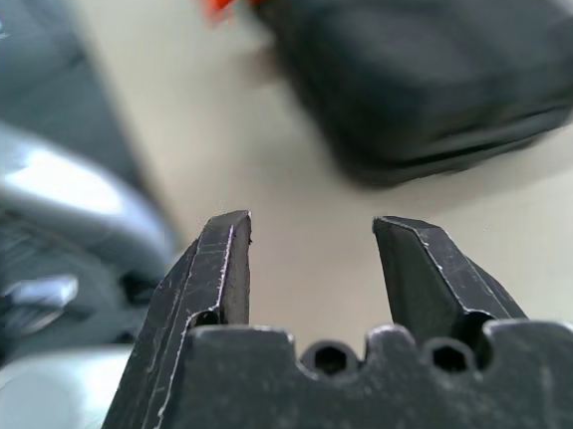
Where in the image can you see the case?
[432,67]

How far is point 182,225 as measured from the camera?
7.38 inches

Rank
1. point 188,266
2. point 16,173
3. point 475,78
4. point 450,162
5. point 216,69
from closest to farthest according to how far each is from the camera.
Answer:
1. point 188,266
2. point 475,78
3. point 450,162
4. point 216,69
5. point 16,173

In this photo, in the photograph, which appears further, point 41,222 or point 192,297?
point 41,222

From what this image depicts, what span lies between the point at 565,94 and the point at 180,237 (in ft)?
0.590

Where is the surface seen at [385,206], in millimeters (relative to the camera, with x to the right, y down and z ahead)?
(48, -4, 191)

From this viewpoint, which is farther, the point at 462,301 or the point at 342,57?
the point at 342,57

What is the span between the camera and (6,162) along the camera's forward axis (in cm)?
35.1

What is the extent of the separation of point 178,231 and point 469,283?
14.5 centimetres

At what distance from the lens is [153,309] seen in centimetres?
6.5

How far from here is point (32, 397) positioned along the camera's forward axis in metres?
0.262

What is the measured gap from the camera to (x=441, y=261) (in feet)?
0.233

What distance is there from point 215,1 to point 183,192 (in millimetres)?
95

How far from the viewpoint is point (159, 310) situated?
6.4 centimetres

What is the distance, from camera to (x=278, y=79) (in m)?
0.228

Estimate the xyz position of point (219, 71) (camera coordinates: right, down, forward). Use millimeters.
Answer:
(-39, -84, 231)

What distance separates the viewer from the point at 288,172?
20.0 cm

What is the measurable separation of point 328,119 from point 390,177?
0.139 ft
